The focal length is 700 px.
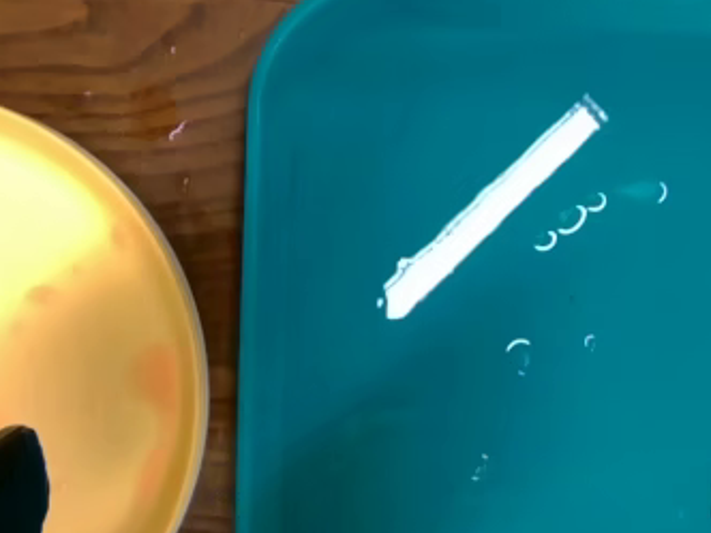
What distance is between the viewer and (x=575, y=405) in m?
0.237

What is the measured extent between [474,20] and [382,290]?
0.319ft

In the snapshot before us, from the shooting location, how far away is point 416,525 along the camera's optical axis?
9.31 inches

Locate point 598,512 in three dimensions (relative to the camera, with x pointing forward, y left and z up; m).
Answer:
(0.238, -0.083, -0.083)

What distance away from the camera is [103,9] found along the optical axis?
0.235 m

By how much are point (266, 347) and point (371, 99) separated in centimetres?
9.0

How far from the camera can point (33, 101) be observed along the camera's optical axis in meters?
0.236

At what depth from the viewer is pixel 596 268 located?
0.776ft

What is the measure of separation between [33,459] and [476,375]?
0.163 metres

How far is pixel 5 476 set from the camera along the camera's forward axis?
8.9 cm

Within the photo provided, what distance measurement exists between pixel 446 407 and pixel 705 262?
10.4cm

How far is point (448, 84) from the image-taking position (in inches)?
9.22

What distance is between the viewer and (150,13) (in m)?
0.236

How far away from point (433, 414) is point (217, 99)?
129 millimetres

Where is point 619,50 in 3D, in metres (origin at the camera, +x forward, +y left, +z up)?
(0.235, -0.093, 0.076)

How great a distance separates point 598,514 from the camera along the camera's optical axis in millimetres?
238

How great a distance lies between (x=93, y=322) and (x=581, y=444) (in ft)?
0.547

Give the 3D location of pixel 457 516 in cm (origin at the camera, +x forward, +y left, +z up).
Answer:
(23.7, -3.4, -8.3)
